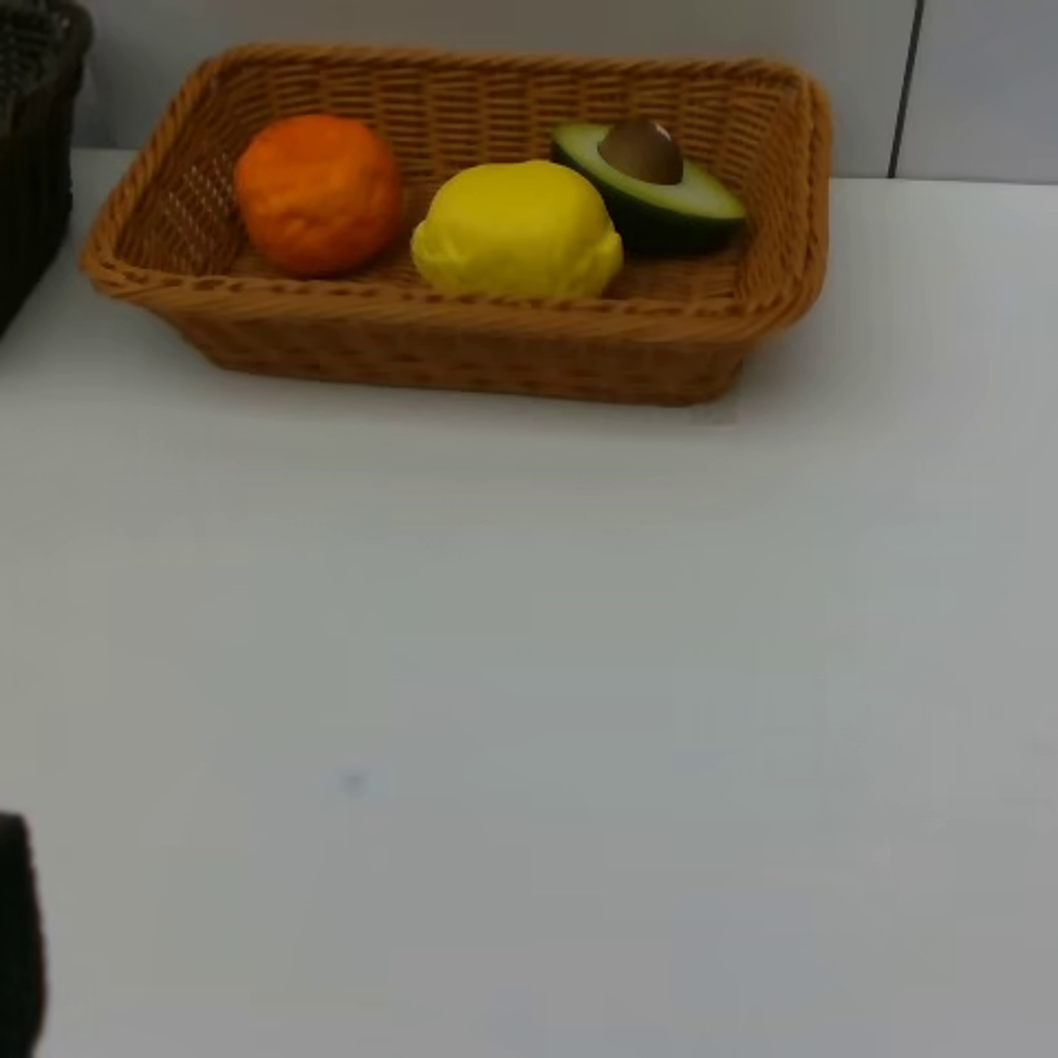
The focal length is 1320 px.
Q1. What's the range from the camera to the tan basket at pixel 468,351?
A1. Somewhere near 21.0 inches.

